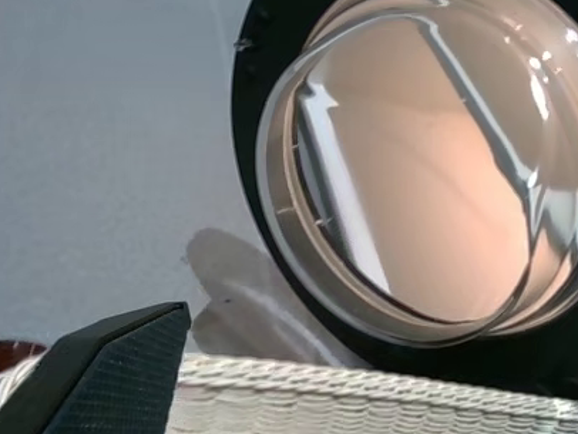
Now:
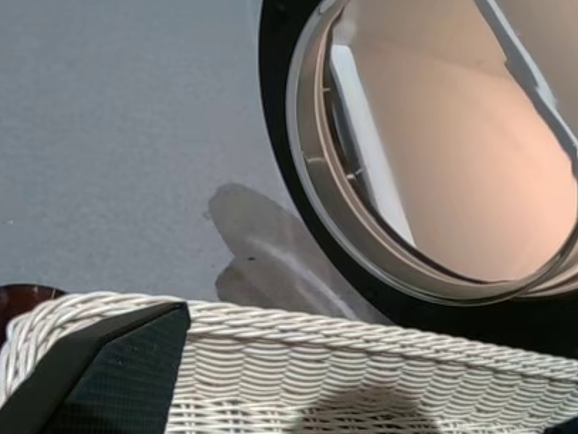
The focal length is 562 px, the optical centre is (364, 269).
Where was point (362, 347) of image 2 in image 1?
[328, 392]
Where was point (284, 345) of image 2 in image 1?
[254, 391]
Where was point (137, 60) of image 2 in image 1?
[114, 109]
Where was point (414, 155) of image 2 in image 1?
[377, 206]
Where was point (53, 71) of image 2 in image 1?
[31, 122]
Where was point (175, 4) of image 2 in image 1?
[152, 55]
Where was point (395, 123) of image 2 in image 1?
[358, 176]
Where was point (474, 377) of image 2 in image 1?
[438, 416]
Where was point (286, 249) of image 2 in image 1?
[263, 291]
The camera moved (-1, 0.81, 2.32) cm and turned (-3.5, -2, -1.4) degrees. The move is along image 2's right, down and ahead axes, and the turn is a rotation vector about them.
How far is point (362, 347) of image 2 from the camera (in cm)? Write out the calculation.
Same point in image 1: (328, 392)
Lens distortion: small
Without the rotation = (328, 392) rotated by (3.5, 2, 1.4) degrees = (345, 356)
Shift in x = 345 - 362 = -17 px
Pixels from centre = 345 - 364 = -19 px
Depth = (focal length × move right - pixels from centre × move ahead) / shift = (562 × (-1) - (-19) × 2.32) / (-17) = (-562 - (-44.08)) / (-17) = -517.92 / (-17) = 30.5 cm
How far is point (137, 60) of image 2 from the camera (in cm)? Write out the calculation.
Same point in image 1: (114, 109)
Lens distortion: small
Without the rotation = (114, 109) rotated by (3.5, 2, 1.4) degrees = (137, 68)
Shift in y = 68 - 60 = 8 px, too small to triangulate
Depth ≈ 95.7 cm
